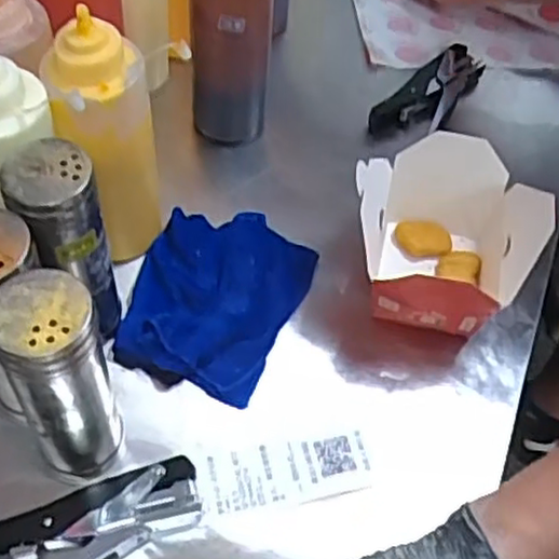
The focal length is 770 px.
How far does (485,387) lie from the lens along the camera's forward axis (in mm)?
724

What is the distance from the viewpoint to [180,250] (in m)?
0.72

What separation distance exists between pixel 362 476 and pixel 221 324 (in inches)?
6.74

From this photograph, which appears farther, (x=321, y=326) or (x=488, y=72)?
(x=488, y=72)

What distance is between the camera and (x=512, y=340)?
714 mm

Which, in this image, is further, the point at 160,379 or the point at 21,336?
the point at 160,379

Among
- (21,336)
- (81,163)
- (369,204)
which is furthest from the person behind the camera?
(369,204)

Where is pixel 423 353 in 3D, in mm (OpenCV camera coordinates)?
(132, 67, 716)

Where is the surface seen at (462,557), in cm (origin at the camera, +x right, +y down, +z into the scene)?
(11.1, 16.8, 48.2)

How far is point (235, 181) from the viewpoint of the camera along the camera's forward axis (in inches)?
32.53

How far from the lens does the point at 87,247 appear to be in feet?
1.87

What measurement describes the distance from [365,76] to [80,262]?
0.50 m

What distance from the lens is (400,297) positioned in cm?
65.2

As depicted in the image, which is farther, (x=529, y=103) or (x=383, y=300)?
(x=529, y=103)

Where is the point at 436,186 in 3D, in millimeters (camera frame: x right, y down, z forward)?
(147, -88, 721)

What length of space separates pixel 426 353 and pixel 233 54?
1.107ft

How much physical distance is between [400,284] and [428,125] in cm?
32.0

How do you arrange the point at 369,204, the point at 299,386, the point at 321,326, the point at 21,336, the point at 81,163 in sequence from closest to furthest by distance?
the point at 21,336
the point at 81,163
the point at 369,204
the point at 321,326
the point at 299,386

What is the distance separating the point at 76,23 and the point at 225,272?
0.26 metres

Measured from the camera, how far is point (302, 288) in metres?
0.72

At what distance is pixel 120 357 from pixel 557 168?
19.76 inches

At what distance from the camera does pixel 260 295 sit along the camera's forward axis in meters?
0.70

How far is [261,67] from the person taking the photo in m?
0.79
